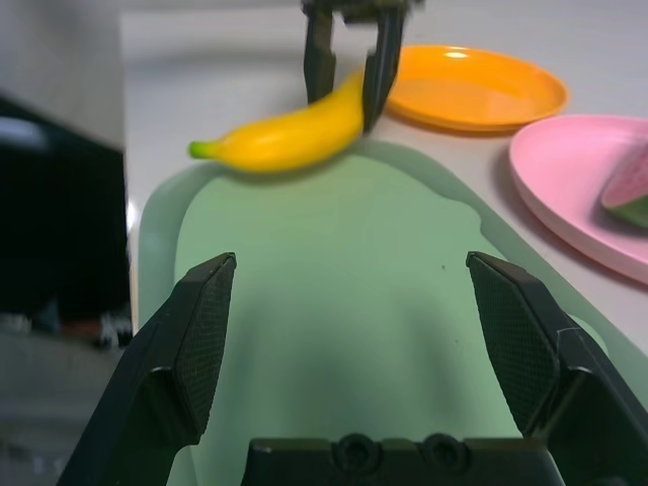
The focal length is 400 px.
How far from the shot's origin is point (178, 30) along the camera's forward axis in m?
0.554

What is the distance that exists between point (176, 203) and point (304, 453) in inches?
8.86

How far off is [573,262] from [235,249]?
7.78 inches

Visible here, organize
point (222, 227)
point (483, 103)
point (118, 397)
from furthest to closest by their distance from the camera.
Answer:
1. point (483, 103)
2. point (222, 227)
3. point (118, 397)

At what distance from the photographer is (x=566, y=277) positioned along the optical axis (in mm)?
223

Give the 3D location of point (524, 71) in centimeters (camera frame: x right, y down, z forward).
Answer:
(21.9, -18.1, 41.9)

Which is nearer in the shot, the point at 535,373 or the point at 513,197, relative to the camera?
the point at 535,373

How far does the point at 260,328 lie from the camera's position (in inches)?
7.45

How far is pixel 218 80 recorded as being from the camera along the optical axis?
0.427 m

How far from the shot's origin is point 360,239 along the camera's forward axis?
23.9cm

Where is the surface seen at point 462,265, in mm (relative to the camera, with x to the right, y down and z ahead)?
(81, 13, 225)

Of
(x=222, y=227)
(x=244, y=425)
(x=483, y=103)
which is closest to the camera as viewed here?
(x=244, y=425)

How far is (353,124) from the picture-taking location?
0.280m

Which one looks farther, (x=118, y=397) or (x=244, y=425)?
(x=244, y=425)

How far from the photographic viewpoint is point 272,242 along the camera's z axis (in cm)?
23.3

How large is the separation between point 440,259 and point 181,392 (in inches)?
7.00

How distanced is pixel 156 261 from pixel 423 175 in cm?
19.3

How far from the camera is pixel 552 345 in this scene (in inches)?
3.23

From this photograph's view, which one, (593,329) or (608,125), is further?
(608,125)

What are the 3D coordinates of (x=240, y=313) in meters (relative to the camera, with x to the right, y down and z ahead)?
(-0.038, 0.035, 0.196)

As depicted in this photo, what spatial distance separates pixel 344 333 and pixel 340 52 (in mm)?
426

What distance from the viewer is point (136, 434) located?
2.78 inches

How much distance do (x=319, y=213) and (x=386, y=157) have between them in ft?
0.296
